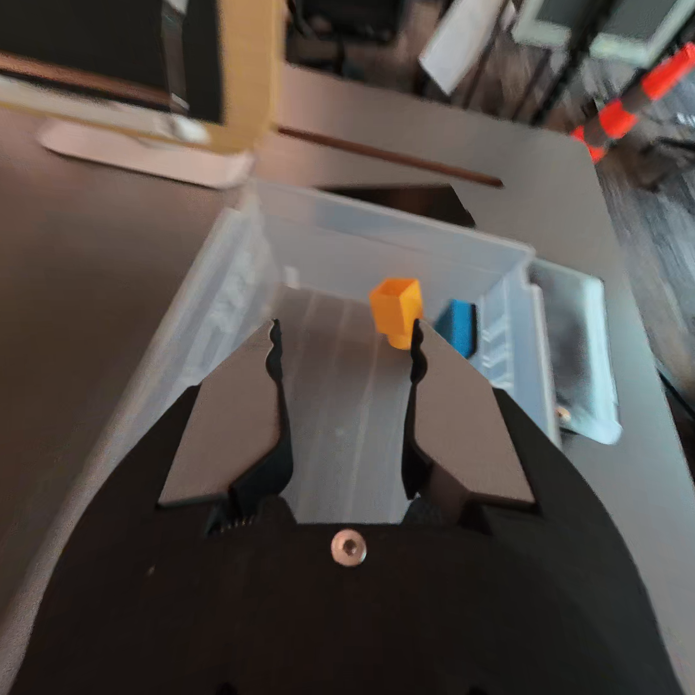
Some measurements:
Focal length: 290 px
Query: Of the orange block at (395, 309) and pixel (408, 52), which sits deeper in the scene? Tell me briefly.
Result: I think pixel (408, 52).
Query: Which object, pixel (613, 257) or the blue block at (457, 326), has more distance to the camera? Tell me briefly.
Result: Pixel (613, 257) is the more distant one.
Query: quick q: pixel (383, 276) farther from cam than pixel (618, 69)?
Result: No
Query: am i right that pixel (12, 178) is further from camera than pixel (675, 409)
Result: No
Query: depth from camera for pixel (333, 100)
No need to be exact. Tell me briefly.
Result: 44 cm from the camera.
Query: what's the real distance pixel (618, 69) to the blue block at (457, 326)
No need to be exact. Tell me briefly.
Result: Best guess: 392 cm.
